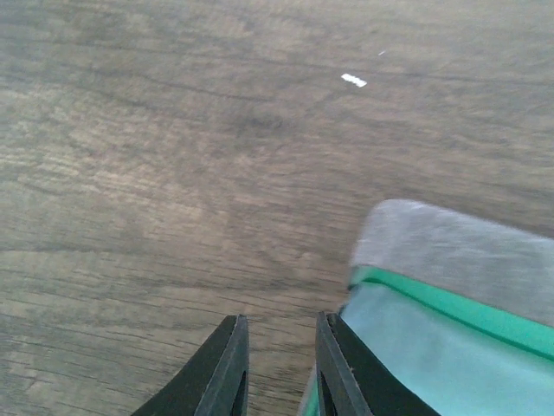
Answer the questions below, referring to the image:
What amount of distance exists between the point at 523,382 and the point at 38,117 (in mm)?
278

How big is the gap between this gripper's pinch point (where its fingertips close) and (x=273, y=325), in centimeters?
4.9

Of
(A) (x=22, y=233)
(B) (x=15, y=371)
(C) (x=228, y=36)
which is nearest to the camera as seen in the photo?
(B) (x=15, y=371)

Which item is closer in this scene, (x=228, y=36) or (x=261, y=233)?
(x=261, y=233)

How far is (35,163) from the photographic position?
19.5 centimetres

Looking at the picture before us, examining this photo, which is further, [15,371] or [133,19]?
[133,19]

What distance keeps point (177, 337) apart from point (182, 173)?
0.083 metres

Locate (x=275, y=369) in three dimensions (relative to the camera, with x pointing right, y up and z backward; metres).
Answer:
(-0.002, -0.063, -0.134)

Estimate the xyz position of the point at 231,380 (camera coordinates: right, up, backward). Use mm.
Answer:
(-11, -37, -74)

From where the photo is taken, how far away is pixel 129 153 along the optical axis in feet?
0.627

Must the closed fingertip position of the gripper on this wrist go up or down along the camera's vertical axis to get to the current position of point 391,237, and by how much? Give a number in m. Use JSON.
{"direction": "up", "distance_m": 0.029}

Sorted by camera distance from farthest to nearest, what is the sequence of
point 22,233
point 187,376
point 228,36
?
point 228,36 → point 22,233 → point 187,376

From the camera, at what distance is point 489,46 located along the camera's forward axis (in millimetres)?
203

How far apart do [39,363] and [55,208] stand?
7.7 cm

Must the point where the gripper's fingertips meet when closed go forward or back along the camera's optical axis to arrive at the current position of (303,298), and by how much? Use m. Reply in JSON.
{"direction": "forward", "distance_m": 0.051}

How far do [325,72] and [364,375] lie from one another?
18.5cm

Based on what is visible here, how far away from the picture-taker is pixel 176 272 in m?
0.157

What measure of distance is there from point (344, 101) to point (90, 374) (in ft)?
0.599

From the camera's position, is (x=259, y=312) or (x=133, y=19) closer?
(x=259, y=312)

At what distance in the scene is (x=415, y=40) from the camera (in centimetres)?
21.1

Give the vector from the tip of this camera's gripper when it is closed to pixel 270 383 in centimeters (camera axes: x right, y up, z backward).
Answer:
(-0.5, -3.3, -3.7)

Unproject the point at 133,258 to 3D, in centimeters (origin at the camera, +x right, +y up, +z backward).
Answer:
(-7.0, -2.3, -16.2)

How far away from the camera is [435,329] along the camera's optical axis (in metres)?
0.113

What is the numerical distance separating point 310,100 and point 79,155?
13.7cm

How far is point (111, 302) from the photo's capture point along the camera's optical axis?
0.153 m

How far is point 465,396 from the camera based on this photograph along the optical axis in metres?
0.108

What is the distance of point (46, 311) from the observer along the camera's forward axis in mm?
154
